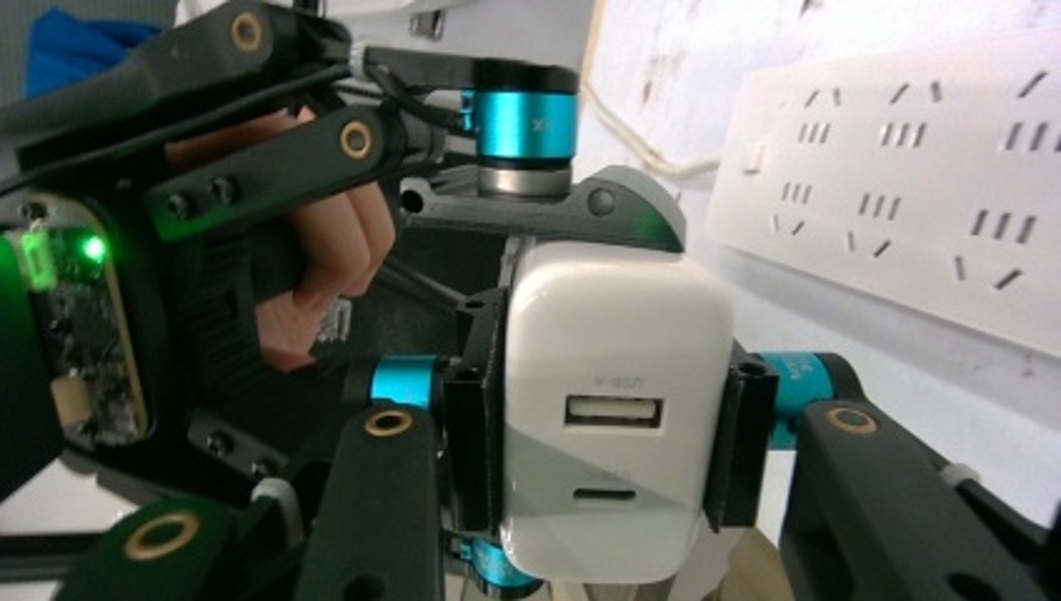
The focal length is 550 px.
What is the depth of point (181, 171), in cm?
8.4
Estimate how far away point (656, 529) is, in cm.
6.0
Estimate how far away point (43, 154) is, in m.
0.08
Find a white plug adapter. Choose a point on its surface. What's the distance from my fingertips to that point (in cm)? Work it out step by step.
Where the fingertips would meet: pixel (572, 331), depth ≈ 11.2 cm
White plug adapter: pixel (621, 319), depth ≈ 5.2 cm
Forward = object depth - fingertip depth = 5.2 - 11.2 = -6.0 cm
Right of the fingertips ≈ 0.0 cm
Down from the fingertips ≈ -0.5 cm
Distance = sqrt(forward^2 + right^2 + down^2) = sqrt((-6.0)^2 + 0.0^2 + (-0.5)^2) = 6.0 cm
